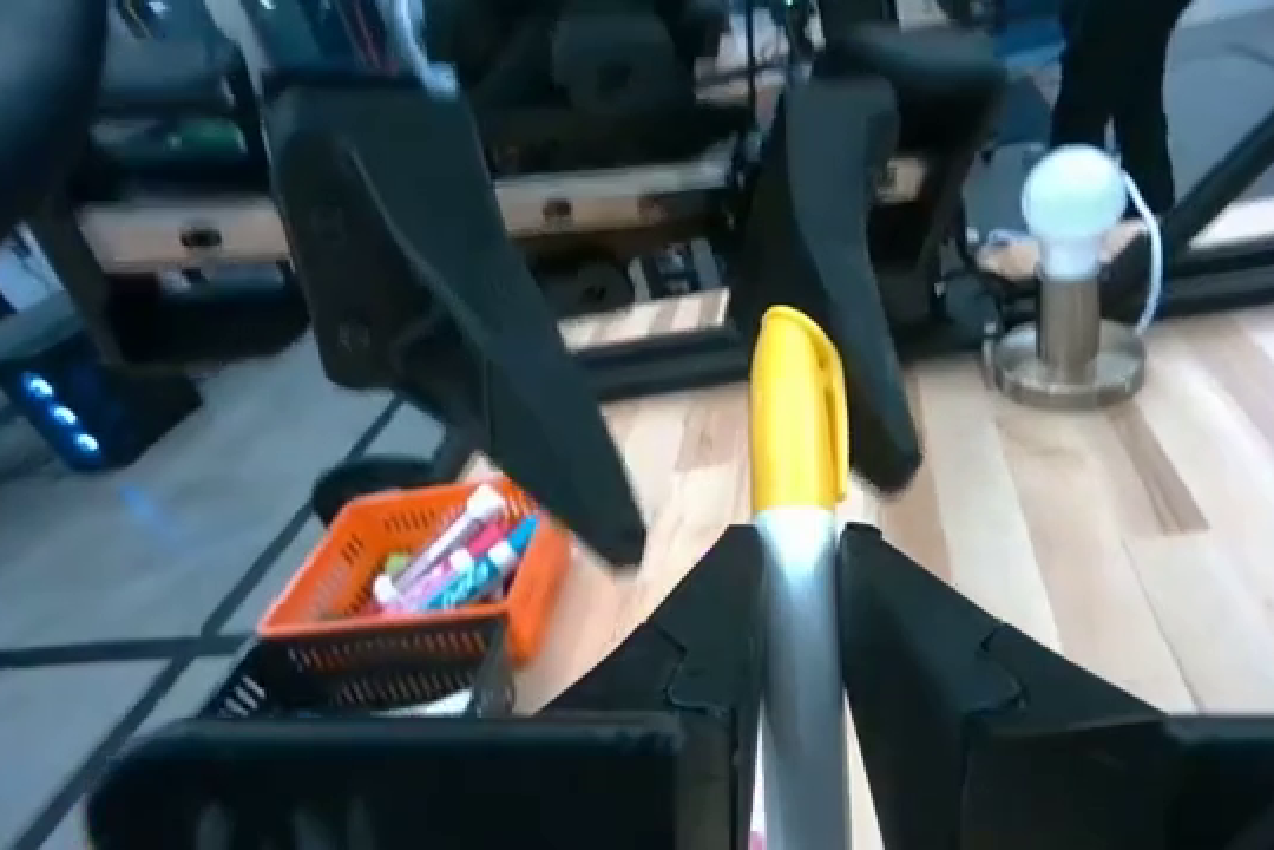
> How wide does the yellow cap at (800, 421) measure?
1.4 centimeters
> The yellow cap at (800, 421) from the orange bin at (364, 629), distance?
35.9 centimeters
